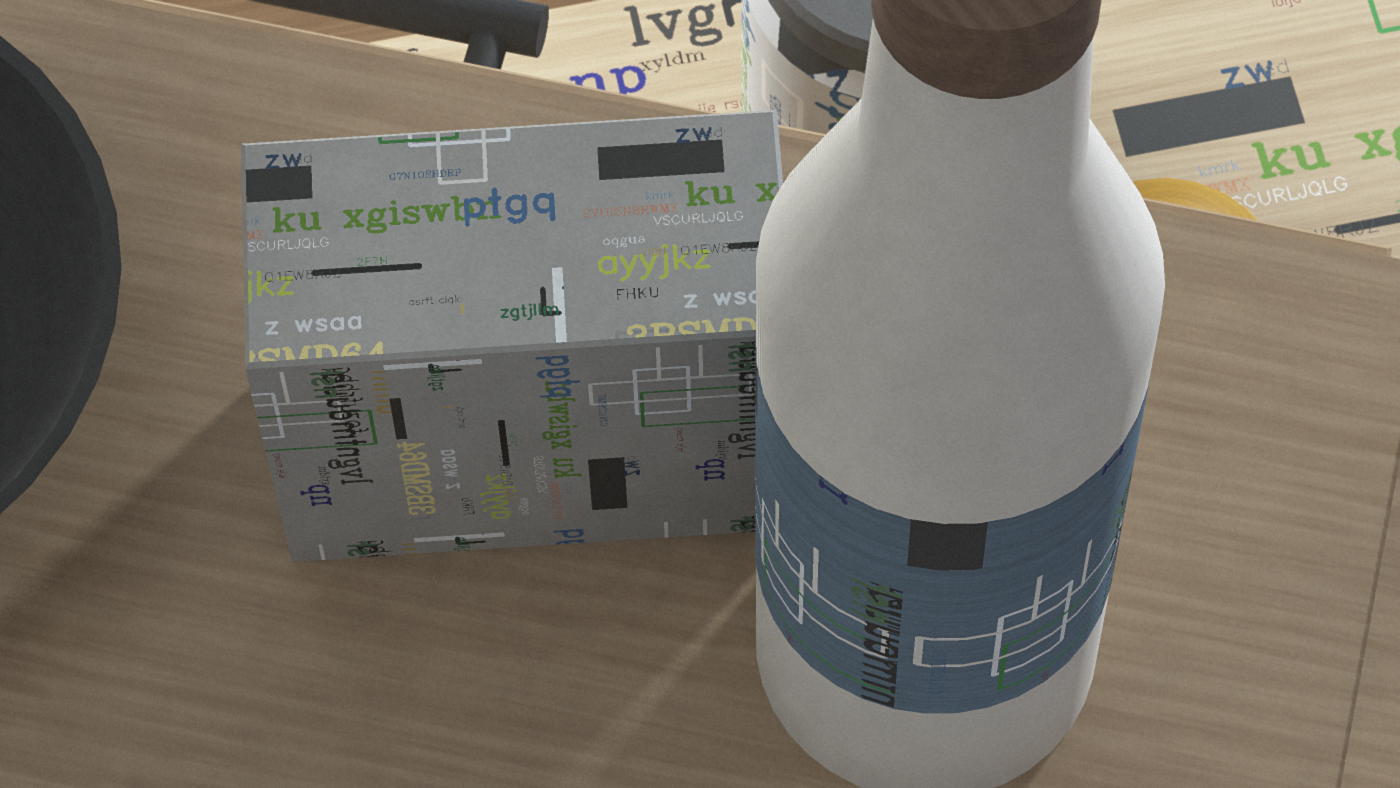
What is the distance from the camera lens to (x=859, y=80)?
108.2 cm

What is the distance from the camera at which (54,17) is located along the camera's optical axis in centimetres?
79.9

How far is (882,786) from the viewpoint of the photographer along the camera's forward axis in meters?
0.72

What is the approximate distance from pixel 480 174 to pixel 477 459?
0.171 ft

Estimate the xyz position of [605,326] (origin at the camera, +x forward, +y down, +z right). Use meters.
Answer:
(0.680, -0.011, -0.015)

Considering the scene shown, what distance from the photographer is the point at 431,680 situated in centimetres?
73.7

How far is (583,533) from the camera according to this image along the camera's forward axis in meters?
0.74

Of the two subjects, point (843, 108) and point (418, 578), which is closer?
point (418, 578)

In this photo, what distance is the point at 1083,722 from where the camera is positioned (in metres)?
0.73

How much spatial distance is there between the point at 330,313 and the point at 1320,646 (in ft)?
0.61

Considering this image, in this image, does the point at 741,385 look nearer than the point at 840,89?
Yes

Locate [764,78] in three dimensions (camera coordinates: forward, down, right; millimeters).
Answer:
(1113, -84, 17)

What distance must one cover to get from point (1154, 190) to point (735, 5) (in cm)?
15.9

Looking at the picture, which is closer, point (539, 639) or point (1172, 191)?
point (539, 639)

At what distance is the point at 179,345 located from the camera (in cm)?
76.7

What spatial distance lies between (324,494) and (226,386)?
0.05 m

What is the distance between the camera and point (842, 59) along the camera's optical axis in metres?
1.08
